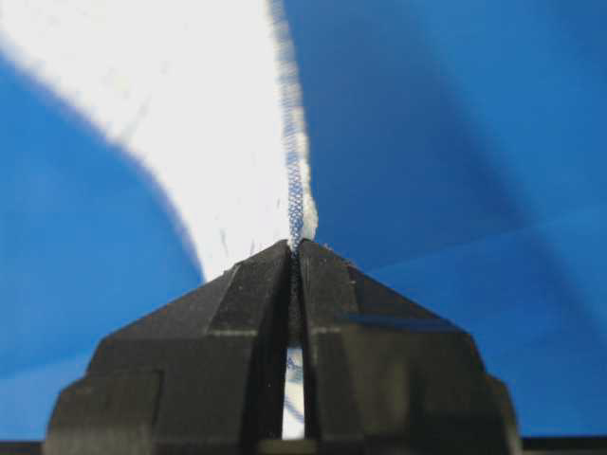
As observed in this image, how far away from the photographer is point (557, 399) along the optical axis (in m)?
0.267

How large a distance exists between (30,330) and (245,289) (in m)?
0.246

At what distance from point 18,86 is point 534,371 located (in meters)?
0.340

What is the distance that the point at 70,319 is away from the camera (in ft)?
1.036

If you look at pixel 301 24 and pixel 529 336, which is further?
pixel 301 24

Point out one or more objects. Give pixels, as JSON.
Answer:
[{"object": "hem", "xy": [296, 203]}]

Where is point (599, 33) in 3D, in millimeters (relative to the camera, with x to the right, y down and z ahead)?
(172, -116, 353)

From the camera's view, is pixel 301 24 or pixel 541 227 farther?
pixel 301 24

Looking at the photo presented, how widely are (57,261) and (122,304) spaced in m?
0.049

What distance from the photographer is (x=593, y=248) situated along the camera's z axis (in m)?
0.294

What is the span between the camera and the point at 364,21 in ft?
1.254

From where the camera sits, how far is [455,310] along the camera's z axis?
11.42 inches

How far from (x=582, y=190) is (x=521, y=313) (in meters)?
0.074

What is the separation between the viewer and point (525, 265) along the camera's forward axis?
295mm

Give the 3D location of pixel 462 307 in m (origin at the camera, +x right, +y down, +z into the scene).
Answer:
(0.077, 0.034, 0.290)

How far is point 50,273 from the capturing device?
0.330 meters

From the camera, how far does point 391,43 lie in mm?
371
